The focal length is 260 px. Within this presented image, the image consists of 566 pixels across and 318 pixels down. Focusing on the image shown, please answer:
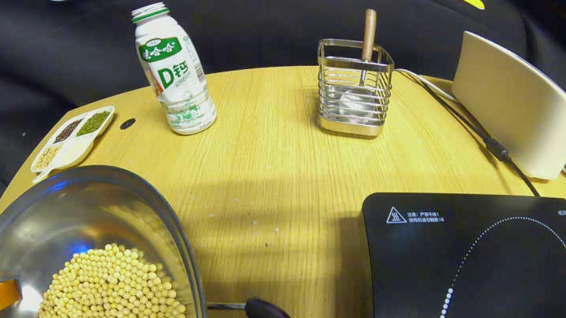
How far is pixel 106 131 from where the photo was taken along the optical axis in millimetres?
369

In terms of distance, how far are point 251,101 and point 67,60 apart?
515 millimetres

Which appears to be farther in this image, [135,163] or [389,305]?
[135,163]

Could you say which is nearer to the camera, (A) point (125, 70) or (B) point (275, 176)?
(B) point (275, 176)

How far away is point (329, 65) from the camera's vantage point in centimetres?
24.4

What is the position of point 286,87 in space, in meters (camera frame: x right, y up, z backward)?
(0.010, 0.131, -0.400)

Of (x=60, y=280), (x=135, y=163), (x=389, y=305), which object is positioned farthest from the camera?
(x=135, y=163)

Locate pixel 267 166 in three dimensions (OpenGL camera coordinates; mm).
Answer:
(-16, -9, -268)

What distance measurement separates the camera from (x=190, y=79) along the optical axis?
28.1cm

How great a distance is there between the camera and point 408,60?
57.9cm

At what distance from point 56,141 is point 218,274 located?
44.0cm

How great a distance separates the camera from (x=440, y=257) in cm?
12.4

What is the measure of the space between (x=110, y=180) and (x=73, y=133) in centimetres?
30.6

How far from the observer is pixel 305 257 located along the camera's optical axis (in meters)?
0.19

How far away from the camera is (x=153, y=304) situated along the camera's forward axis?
0.15m

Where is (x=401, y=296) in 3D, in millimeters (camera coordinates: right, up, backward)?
(70, -78, -110)

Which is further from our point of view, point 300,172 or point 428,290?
point 300,172

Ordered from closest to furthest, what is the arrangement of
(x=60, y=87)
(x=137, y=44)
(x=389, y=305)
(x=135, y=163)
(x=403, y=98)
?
(x=389, y=305)
(x=137, y=44)
(x=135, y=163)
(x=403, y=98)
(x=60, y=87)

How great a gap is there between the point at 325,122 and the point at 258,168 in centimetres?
10.1

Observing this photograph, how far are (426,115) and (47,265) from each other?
0.53 meters

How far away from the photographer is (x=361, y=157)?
27.0cm

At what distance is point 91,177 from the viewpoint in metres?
0.17

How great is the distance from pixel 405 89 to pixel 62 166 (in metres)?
0.57
